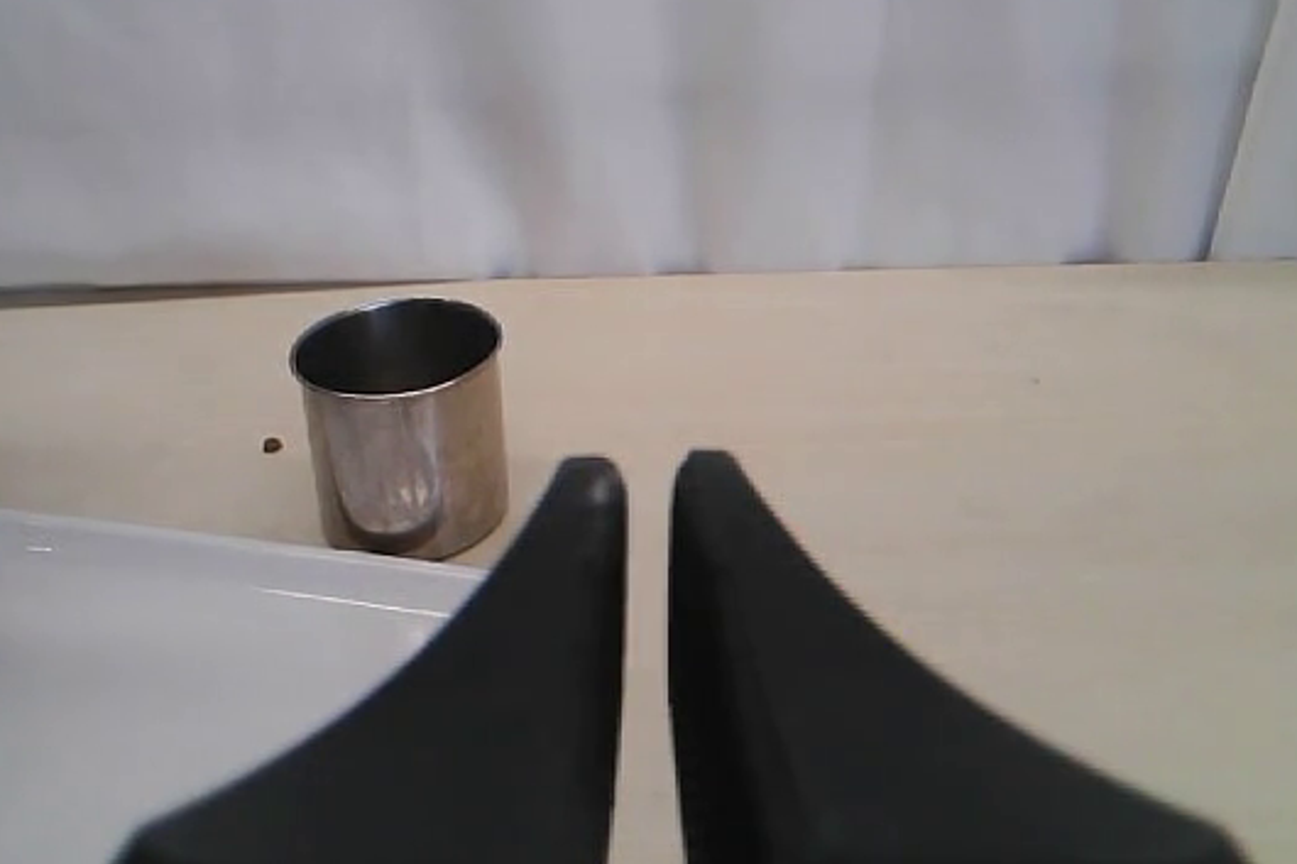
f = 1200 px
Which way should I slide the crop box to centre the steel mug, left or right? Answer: left
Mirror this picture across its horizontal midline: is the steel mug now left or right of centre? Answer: left
